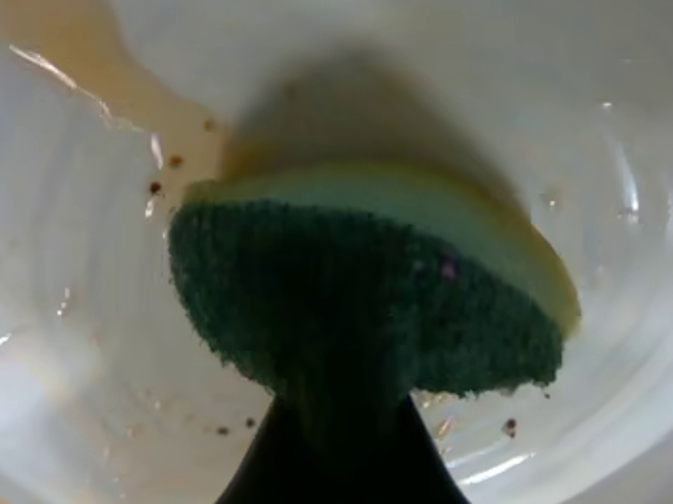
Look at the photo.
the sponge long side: 55 millimeters.
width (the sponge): 31 millimeters.
